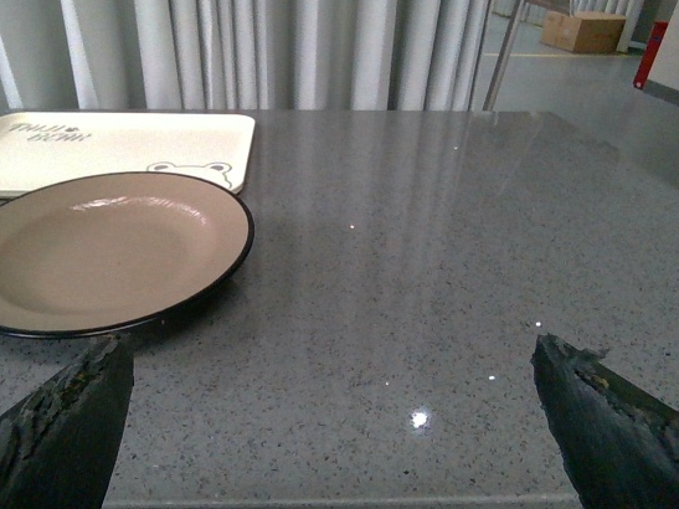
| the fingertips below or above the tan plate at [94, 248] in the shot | Below. |
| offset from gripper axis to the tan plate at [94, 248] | 16.3 centimeters to the left, 14.1 centimeters down. |
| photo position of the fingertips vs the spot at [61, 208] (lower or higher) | Lower. |
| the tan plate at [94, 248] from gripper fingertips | 34.5 centimeters. |
